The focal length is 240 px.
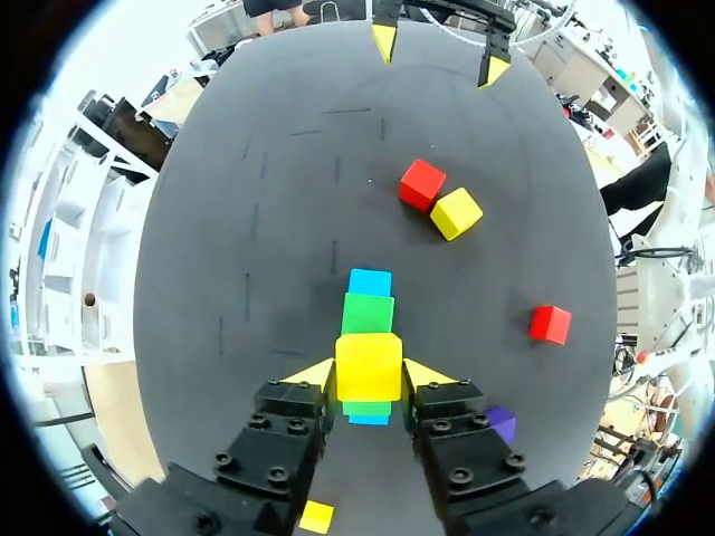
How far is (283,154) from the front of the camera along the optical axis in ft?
0.739

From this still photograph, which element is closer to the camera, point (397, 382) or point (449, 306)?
point (397, 382)

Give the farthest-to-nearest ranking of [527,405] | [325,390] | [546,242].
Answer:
[546,242]
[527,405]
[325,390]

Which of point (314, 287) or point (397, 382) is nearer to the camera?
point (397, 382)

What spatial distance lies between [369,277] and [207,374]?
20.2cm

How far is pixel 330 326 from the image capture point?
19.6 centimetres

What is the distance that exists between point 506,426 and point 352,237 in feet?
0.730

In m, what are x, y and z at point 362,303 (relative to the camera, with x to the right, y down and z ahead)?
(-0.003, 0.018, 0.139)

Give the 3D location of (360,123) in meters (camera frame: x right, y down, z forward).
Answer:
(-0.009, -0.170, 0.229)

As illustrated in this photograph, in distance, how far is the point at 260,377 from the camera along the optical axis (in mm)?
190

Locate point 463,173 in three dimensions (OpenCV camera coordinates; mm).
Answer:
(99, -103, 215)

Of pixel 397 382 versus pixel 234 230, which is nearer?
pixel 397 382

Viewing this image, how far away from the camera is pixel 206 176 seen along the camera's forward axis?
22.7cm

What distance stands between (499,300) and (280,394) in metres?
0.197

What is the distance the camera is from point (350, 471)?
0.563 feet

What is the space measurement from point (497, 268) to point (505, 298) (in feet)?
0.098

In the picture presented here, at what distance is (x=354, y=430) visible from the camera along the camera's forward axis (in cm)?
18.0

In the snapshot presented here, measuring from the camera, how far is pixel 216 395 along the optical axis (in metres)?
0.186

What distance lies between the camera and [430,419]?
6.9 centimetres

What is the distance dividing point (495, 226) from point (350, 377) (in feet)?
0.638

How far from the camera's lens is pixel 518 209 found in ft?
0.682

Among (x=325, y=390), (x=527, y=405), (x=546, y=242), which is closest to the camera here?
(x=325, y=390)

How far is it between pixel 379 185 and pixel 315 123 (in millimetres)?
118
